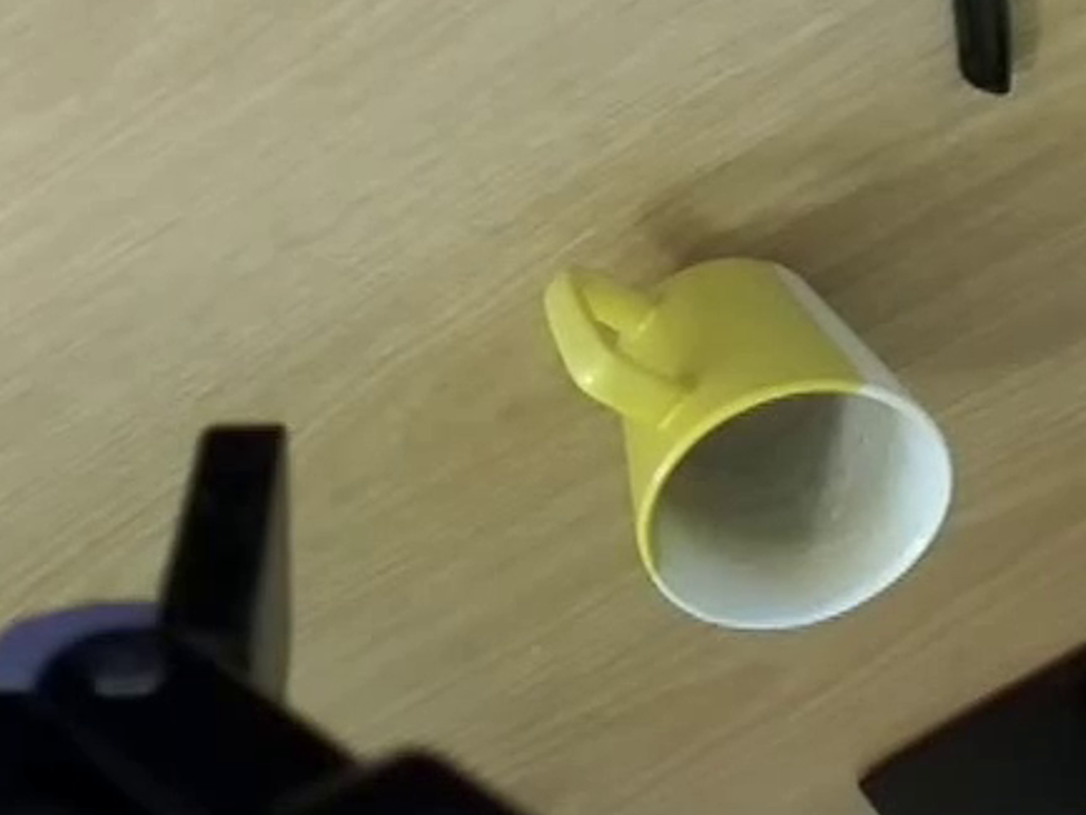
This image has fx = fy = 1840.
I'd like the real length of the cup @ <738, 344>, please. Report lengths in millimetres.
The estimated length of the cup @ <738, 344> is 122 mm.

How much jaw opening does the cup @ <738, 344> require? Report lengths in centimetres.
The breadth of the cup @ <738, 344> is about 8.5 cm.

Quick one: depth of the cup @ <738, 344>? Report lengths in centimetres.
In this image, the depth of the cup @ <738, 344> is roughly 56.6 cm.

